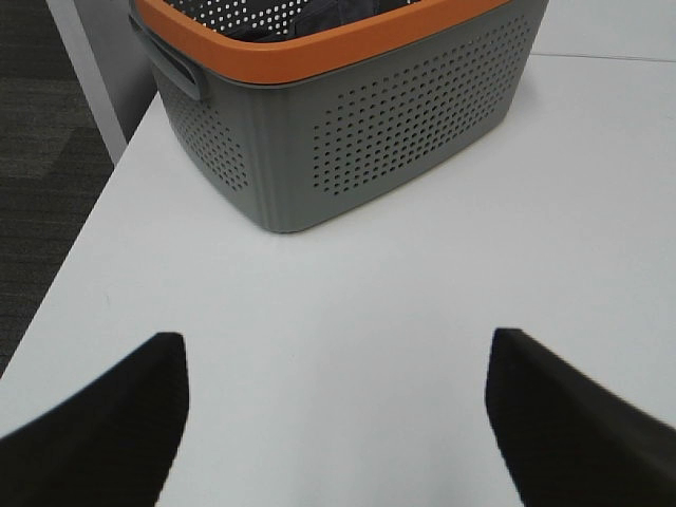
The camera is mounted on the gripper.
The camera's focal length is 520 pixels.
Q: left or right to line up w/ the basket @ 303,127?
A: Left
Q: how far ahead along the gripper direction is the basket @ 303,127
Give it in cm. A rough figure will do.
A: 28 centimetres
